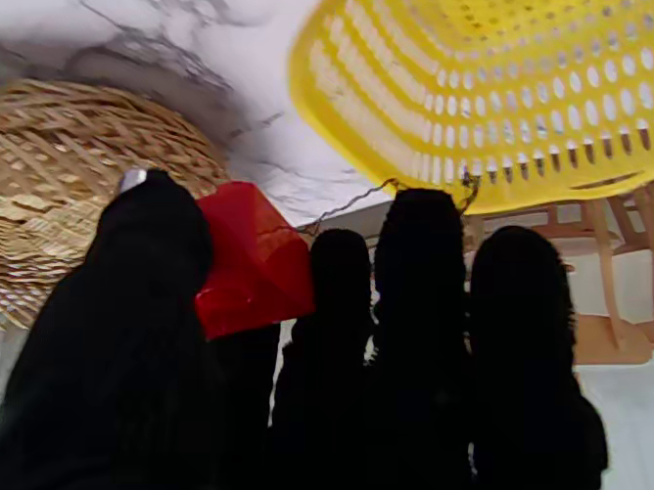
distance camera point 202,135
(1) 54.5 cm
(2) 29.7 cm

2

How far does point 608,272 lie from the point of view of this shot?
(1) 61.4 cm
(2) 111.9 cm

1

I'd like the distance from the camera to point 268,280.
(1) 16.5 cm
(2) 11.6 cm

2

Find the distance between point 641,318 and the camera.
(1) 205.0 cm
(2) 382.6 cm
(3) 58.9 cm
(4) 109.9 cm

3

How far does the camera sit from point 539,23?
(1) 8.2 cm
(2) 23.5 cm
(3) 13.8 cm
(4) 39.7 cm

2

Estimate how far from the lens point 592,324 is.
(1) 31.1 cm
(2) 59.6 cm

2

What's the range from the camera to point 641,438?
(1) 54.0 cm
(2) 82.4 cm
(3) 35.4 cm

1

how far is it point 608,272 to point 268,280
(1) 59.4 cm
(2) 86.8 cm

1

